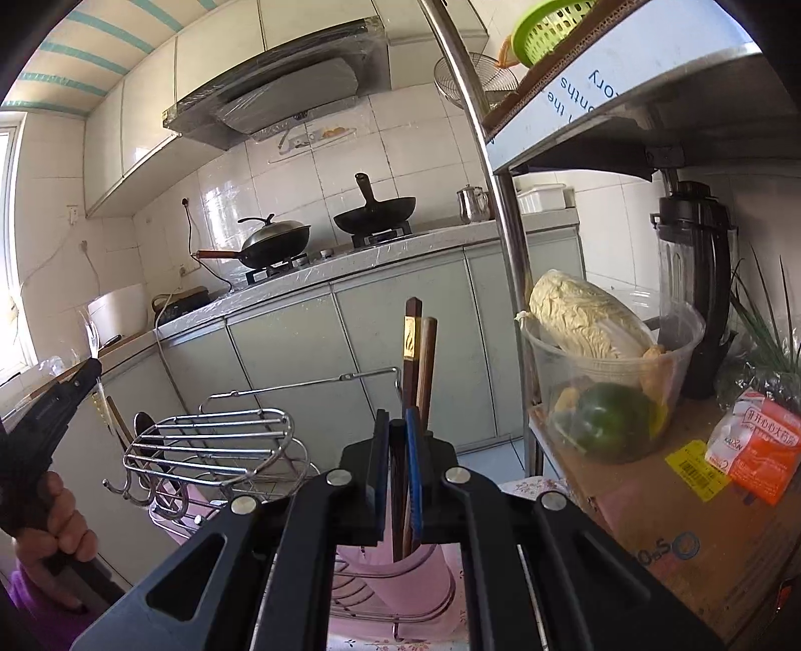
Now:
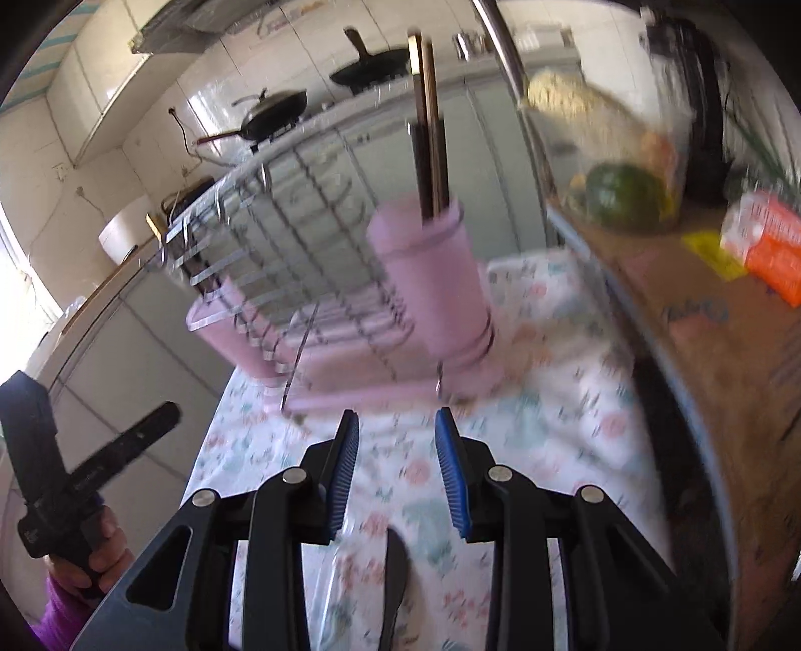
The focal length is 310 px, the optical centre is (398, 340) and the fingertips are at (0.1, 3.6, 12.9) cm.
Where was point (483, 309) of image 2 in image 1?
[448, 579]
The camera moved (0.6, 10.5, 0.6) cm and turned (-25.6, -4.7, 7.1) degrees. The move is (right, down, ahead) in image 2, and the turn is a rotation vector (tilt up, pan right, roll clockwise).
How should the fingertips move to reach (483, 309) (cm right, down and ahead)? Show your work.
Match in image 1: (448, 579)
Lens distortion: too large to triangulate
Depth by eye: about 22.2 cm
Right of the camera: about 6.3 cm
Down from the camera: about -2.3 cm
Offset = (right, down, depth) - fingertips = (6.3, -2.3, 22.2) - (0.1, 3.6, 12.9) = (6.2, -5.9, 9.3) cm
Is that point where the fingertips would close? no
